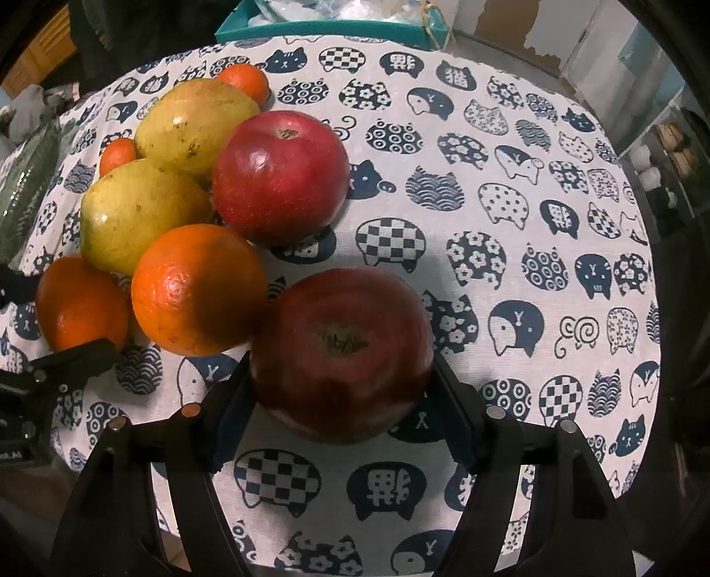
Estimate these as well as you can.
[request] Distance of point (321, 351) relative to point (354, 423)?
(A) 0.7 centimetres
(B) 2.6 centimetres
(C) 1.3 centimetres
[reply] (B) 2.6 centimetres
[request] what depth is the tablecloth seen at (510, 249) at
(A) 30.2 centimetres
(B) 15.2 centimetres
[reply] (B) 15.2 centimetres
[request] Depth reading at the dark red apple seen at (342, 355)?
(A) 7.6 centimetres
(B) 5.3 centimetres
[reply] (A) 7.6 centimetres
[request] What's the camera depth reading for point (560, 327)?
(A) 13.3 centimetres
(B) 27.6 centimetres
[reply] (A) 13.3 centimetres
